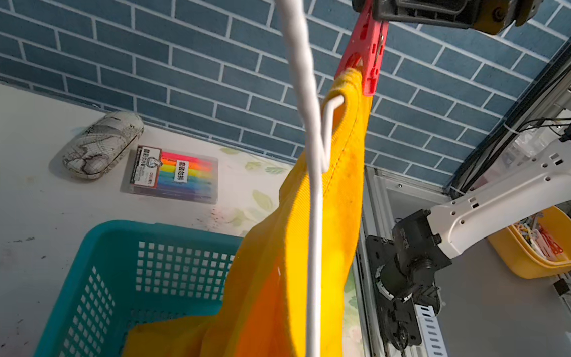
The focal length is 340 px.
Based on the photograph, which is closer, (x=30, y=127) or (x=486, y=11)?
(x=486, y=11)

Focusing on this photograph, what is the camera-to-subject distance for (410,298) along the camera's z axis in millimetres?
545

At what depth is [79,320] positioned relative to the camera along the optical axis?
32.4 cm

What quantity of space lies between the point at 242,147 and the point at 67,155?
0.333 metres

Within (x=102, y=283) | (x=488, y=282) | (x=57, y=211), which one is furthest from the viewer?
(x=488, y=282)

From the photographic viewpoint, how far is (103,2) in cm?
59.1

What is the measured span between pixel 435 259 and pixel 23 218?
559 mm

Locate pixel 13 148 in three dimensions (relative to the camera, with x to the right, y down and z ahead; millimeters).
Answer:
(-398, -38, 537)

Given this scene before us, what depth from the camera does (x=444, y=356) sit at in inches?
20.00

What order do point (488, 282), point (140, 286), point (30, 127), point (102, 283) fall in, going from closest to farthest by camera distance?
point (102, 283)
point (140, 286)
point (30, 127)
point (488, 282)

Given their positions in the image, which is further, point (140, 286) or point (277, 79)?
point (277, 79)

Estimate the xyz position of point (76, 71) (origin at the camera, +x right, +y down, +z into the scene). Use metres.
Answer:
(-0.375, -0.176, 0.662)

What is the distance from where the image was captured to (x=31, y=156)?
1.760 feet

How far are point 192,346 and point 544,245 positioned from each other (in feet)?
2.693

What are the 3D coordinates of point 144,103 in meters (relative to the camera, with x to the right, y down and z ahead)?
(-0.272, -0.133, 0.700)

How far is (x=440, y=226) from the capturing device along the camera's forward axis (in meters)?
0.459

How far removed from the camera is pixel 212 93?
0.687m

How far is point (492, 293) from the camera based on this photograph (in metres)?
0.640

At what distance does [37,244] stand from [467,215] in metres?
0.559

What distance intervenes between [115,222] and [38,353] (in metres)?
0.133

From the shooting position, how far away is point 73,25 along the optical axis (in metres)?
0.613

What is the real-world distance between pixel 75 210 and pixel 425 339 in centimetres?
56.1

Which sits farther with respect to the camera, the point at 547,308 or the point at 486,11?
the point at 547,308
